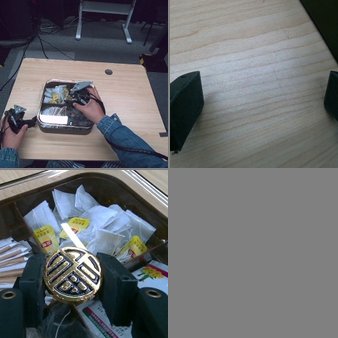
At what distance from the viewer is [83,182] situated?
0.727ft

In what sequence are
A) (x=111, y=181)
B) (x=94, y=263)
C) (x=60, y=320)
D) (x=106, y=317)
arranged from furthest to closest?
1. (x=111, y=181)
2. (x=106, y=317)
3. (x=60, y=320)
4. (x=94, y=263)

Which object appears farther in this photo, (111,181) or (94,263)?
(111,181)

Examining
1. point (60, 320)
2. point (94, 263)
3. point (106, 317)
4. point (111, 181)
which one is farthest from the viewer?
point (111, 181)

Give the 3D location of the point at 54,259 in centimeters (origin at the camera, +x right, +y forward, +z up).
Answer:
(-1.7, 9.6, -0.3)

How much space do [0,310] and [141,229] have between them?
176 millimetres

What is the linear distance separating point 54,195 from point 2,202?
2.47 inches

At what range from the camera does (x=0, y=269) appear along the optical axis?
0.150 m

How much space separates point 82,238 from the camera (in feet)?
0.546

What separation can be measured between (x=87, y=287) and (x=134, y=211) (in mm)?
149

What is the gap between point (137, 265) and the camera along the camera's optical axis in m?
0.191

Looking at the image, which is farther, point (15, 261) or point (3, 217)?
point (3, 217)

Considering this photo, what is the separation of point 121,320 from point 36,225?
147mm

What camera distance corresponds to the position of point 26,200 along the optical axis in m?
0.190

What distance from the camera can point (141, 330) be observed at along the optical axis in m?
0.071

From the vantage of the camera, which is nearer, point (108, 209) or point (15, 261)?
point (15, 261)

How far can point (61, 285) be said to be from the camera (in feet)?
0.287

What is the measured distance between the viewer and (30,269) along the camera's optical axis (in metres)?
0.080

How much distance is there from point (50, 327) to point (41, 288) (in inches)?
2.18

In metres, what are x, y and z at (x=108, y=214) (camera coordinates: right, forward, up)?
(0.025, 0.189, 0.043)

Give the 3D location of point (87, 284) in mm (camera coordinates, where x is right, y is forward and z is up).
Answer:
(1, 89, -16)

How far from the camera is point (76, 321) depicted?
0.125 meters

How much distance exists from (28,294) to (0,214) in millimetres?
148
